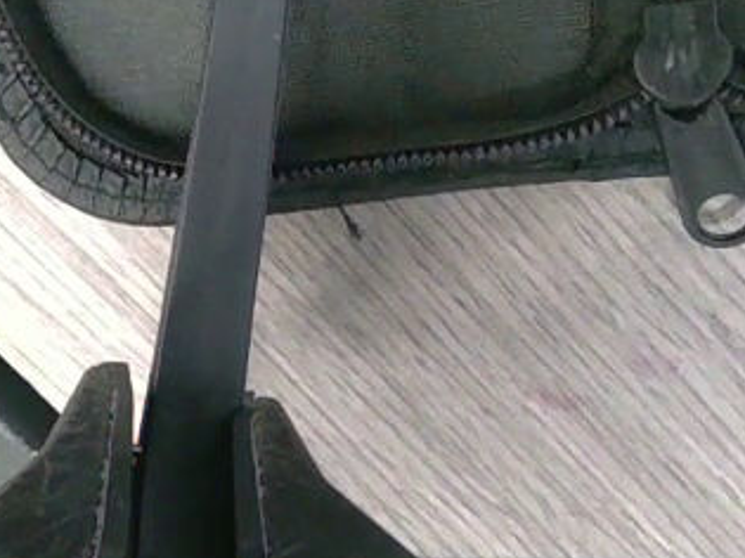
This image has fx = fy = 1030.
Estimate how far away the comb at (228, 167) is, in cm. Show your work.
Physical size ≈ 1.0 cm
Endpoints: (189, 163), (271, 173)
Apparent size = sqrt((271 - 189)^2 + (173 - 163)^2) = 83 px
Distance = focal length * physical size / apparent size = 1030 * 1.0 / 83 = 12.4 cm
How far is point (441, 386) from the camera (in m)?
0.164
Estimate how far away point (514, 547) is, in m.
0.173
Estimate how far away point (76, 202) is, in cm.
16.2
